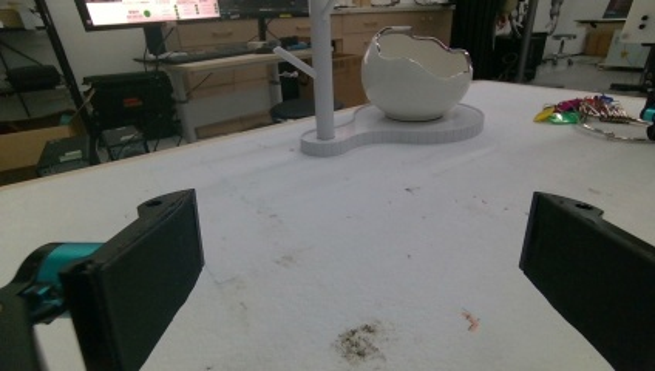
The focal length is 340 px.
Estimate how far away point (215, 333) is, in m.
0.17
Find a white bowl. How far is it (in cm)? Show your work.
Location: (417, 73)
Endpoints: (365, 58), (461, 98)
Span in pixels = √((461 - 365)² + (98 - 58)²) = 104 px
Actual span ≈ 12.4 cm
Distance = focal length × actual span / span in pixels = 340 × 12.4 / 104 = 40.5 cm
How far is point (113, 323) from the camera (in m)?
0.05
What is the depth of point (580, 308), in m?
0.07
